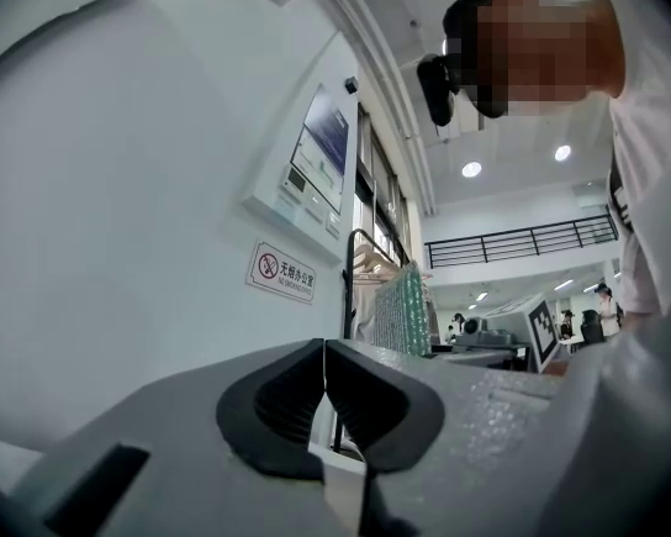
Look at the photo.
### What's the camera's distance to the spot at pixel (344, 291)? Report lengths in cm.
71.9 centimeters.

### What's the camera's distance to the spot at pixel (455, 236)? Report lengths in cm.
489.3 centimeters.

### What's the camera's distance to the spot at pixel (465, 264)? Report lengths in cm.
462.5 centimeters.

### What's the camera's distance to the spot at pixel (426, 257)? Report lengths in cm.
500.7 centimeters.

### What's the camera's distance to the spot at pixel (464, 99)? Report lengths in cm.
241.2 centimeters.

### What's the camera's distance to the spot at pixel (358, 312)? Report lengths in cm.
108.9 centimeters.

